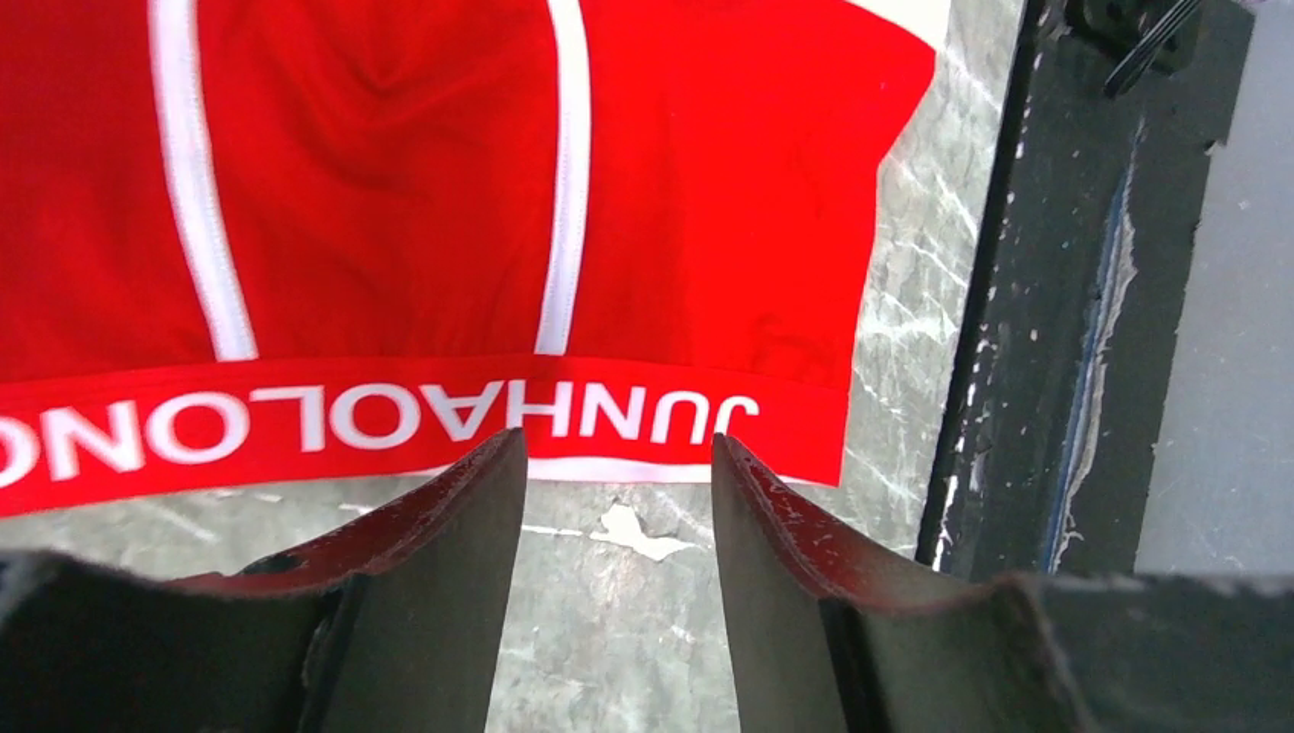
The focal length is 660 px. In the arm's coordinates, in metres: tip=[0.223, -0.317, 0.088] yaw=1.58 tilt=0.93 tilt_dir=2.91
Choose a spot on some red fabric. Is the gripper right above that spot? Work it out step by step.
Red fabric: pixel (379, 100)
Spot straight below the gripper: (562, 425)
Offset right in the picture ≈ -0.056 m
Offset up in the picture ≈ 0.092 m
Picture right, in the arm's axes = (cos(yaw), sin(yaw)) = (cos(1.58), sin(1.58)) = (-0.009, 1.000)
Picture up, in the arm's axes = (-sin(yaw), cos(yaw)) = (-1.000, -0.009)
Move = offset right * picture right + offset up * picture up = -0.056 * (-0.009, 1.000) + 0.092 * (-1.000, -0.009) = (-0.091, -0.057) m
Target = tip + move = (0.223, -0.317) + (-0.091, -0.057) = (0.132, -0.374) m
Length of the move = sqrt((-0.091)^2 + (-0.057)^2) = 0.107 m
Lined up (within 0.02 m)? 0.107 >= 0.02, so no
